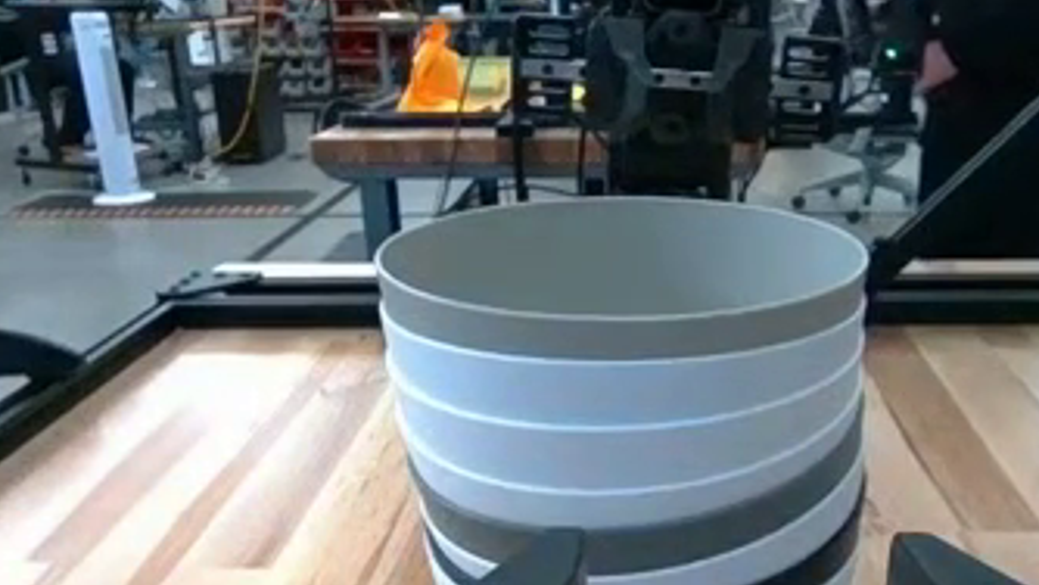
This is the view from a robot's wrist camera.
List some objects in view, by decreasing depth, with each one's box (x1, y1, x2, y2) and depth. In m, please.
- orange plastic object: [398, 19, 464, 112], 2.025 m
- wooden workbench: [311, 128, 765, 258], 1.707 m
- gray bowl: [373, 196, 868, 361], 0.395 m
- white bowl: [401, 389, 862, 529], 0.297 m
- white bowl: [395, 358, 862, 492], 0.282 m
- white bowl: [383, 308, 865, 426], 0.276 m

